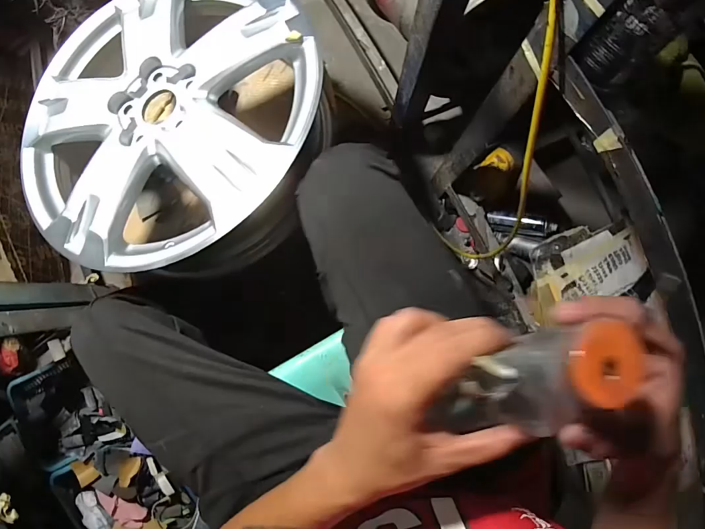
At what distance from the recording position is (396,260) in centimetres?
42.0

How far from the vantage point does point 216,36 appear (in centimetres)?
49.5

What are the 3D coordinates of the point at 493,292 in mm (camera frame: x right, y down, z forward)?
(346, 65, 962)

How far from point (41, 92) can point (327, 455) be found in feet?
2.317

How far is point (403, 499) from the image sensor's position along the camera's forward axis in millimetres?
339

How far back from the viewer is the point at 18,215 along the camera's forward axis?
2.403 feet

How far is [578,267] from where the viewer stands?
25.56 inches

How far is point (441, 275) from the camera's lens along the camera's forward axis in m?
0.421

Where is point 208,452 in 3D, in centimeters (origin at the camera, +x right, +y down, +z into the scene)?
(-15.6, 20.1, 38.7)

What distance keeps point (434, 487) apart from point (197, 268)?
0.482 metres

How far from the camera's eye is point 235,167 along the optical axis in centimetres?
46.3

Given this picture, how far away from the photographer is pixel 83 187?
18.49 inches

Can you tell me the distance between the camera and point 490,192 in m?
0.867

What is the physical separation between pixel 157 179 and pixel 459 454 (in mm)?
676

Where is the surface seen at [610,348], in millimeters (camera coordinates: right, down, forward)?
(102, 32, 135)
